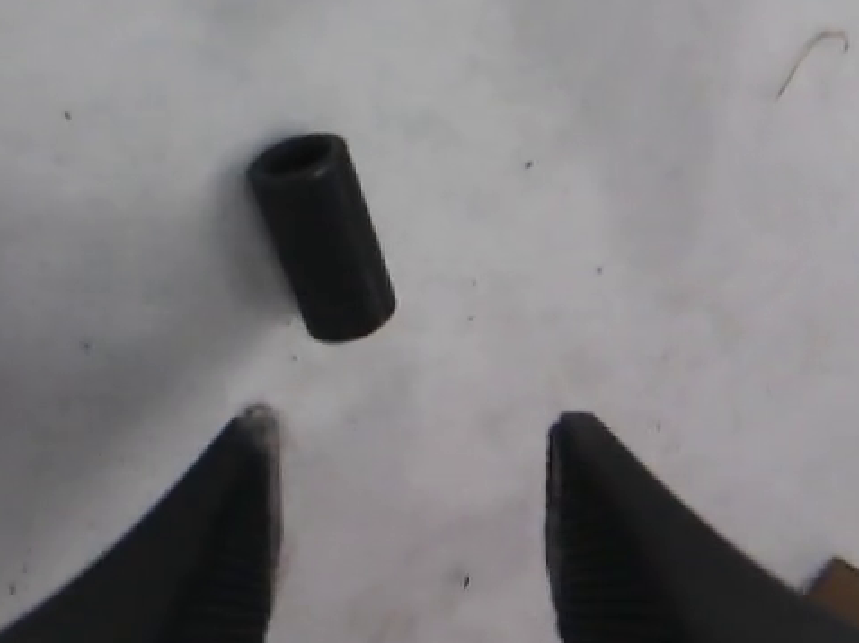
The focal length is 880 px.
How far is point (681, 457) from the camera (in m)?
0.257
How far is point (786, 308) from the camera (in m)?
0.253
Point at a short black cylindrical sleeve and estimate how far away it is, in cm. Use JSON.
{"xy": [324, 236], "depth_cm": 14.6}
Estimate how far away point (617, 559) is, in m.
0.086
